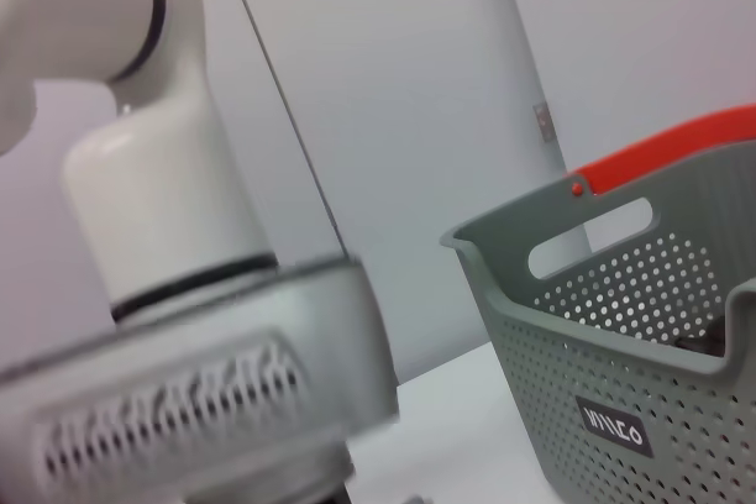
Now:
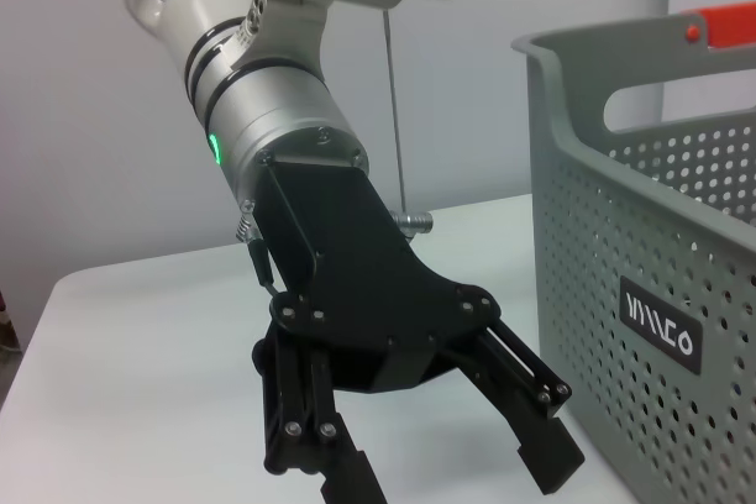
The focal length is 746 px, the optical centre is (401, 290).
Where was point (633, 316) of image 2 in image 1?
[594, 425]
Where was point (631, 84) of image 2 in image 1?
[543, 240]
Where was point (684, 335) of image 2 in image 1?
[632, 429]
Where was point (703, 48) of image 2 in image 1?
[589, 197]
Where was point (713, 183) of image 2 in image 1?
[637, 294]
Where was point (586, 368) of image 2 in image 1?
[579, 477]
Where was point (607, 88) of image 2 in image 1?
[523, 250]
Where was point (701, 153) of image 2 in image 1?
[618, 274]
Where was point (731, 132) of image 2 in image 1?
[636, 251]
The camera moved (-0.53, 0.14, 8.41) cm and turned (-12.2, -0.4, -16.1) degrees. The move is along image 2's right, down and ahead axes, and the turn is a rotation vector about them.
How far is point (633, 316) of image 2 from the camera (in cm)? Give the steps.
Same point in image 1: (594, 425)
Lens distortion: small
With the camera's turn undone = (594, 425) rotated by (12.2, 0.4, 16.1) degrees = (573, 315)
Disparity in x = 573 - 633 = -60 px
Pixels from centre = 573 - 401 = 172 px
Depth = (focal length * move right - pixels from centre * move ahead) / disparity = (746 * (-0.53) - 172 * 8.41) / (-60) = (-395.38 - 1446.52) / (-60) = -1841.9 / (-60) = 30.7 cm
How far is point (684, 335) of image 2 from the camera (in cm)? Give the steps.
Same point in image 1: (632, 429)
Lens distortion: small
With the camera's turn undone = (632, 429) rotated by (12.2, 0.4, 16.1) degrees = (607, 328)
Disparity in x = 607 - 684 = -77 px
Pixels from centre = 607 - 401 = 206 px
Depth = (focal length * move right - pixels from centre * move ahead) / disparity = (746 * (-0.53) - 206 * 8.41) / (-77) = (-395.38 - 1732.46) / (-77) = -2127.84 / (-77) = 27.6 cm
